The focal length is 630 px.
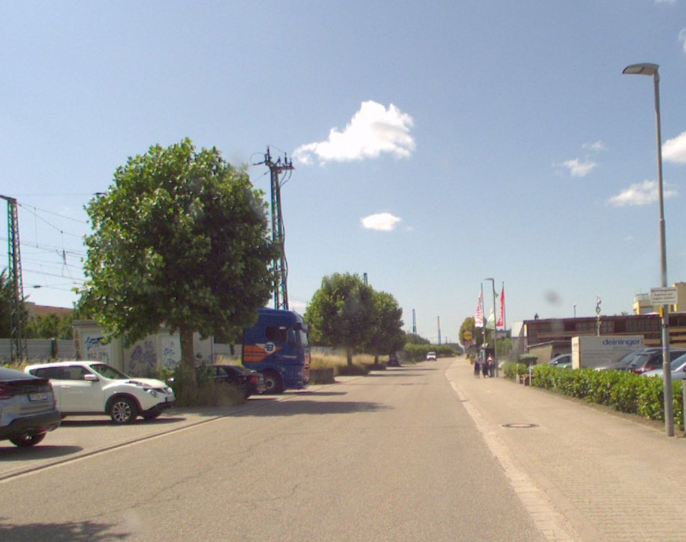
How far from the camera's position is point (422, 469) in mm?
8289

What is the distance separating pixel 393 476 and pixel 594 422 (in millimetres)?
6766

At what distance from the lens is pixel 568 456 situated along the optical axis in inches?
335

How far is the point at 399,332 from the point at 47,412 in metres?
62.8

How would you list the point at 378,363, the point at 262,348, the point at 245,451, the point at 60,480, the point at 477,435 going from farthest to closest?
the point at 378,363, the point at 262,348, the point at 477,435, the point at 245,451, the point at 60,480

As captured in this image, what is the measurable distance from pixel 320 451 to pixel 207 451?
6.43ft

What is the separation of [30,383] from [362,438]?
19.1 ft

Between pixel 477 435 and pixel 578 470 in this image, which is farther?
pixel 477 435

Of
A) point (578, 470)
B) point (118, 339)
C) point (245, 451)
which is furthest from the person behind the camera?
point (118, 339)

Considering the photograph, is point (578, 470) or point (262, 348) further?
point (262, 348)

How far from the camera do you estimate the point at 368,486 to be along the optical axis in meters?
7.29

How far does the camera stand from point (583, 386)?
1844cm

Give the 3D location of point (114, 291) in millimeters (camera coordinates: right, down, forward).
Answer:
(-6727, 704, 19887)

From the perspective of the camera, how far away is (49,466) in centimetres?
974

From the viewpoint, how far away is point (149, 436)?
1301 cm

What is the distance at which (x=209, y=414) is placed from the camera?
18067mm

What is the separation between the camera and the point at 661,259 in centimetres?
1054

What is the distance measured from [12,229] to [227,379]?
91.0 feet

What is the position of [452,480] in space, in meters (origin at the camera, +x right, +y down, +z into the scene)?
(1.37, 2.58, 7.48)

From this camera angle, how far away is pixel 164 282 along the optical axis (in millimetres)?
20767

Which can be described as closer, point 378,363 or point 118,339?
point 118,339

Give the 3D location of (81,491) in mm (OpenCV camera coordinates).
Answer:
(-3121, 2650, 7741)

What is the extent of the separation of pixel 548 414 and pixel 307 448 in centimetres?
700
